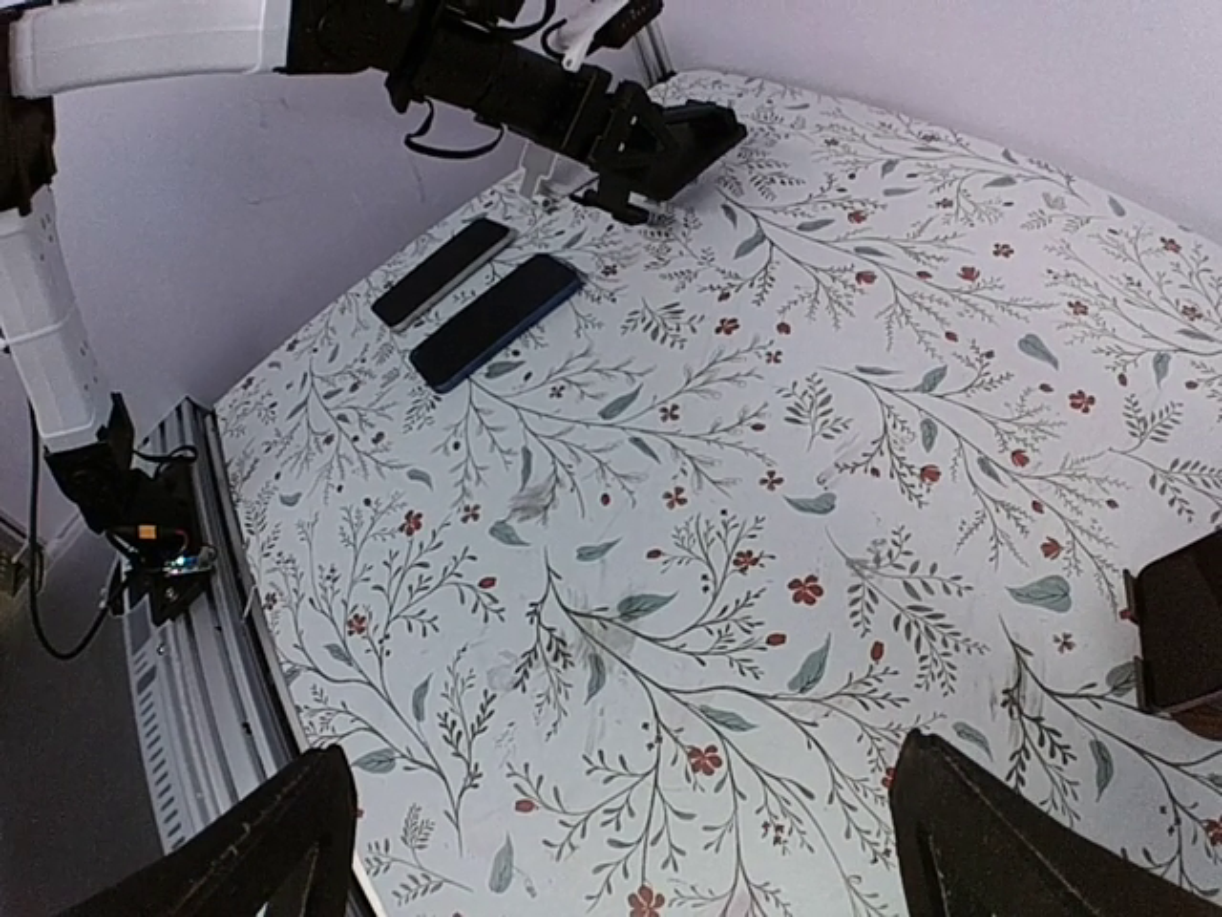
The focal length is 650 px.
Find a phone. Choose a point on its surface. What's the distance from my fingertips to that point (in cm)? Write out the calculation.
Where the fingertips would meet: pixel (622, 788), depth ≈ 9.3 cm
Phone: pixel (545, 281), depth ≈ 51.4 cm
Ahead = object depth - fingertip depth = 51.4 - 9.3 = 42.1 cm
Right of the fingertips ≈ -5.7 cm
Down from the fingertips ≈ -19.3 cm
Distance = sqrt(ahead^2 + right^2 + down^2) = sqrt(42.1^2 + (-5.7)^2 + (-19.3)^2) = 46.7 cm
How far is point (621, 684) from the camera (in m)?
0.309
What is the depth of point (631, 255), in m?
0.515
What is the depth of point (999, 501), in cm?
29.6
